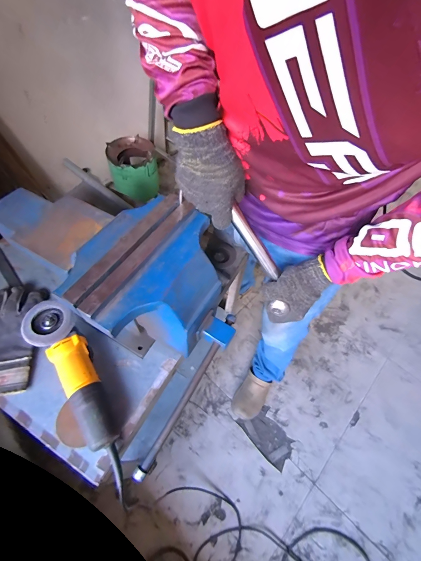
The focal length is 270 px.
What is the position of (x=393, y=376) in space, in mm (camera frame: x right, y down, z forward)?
(756, 398, 1100)

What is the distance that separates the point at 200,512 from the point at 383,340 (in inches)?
38.78

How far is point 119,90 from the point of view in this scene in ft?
4.654

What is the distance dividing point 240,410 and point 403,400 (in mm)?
662

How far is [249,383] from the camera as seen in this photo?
99.3 cm

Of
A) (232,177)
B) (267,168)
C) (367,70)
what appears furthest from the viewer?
(232,177)

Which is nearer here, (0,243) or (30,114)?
(0,243)

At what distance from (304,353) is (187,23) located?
1.123 m

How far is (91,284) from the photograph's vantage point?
14.35 inches

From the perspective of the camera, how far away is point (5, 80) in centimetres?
108.2

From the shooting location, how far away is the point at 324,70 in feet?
0.552

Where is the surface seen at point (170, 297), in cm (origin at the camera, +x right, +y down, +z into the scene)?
(-5.8, 2.4, 38.7)

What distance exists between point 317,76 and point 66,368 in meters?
0.544

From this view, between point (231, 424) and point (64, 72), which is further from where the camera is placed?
point (64, 72)

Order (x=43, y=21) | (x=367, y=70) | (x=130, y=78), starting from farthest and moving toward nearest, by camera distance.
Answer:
(x=130, y=78) > (x=43, y=21) > (x=367, y=70)

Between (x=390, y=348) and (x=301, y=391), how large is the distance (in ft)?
1.516

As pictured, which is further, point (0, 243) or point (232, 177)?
point (0, 243)

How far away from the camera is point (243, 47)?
0.653 ft

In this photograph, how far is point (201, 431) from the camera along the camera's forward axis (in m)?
0.957

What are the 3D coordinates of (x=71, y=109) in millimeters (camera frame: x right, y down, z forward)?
(-689, -848, 1316)

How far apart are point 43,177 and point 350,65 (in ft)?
5.138

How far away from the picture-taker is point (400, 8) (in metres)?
0.123

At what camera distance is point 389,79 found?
14.8 cm
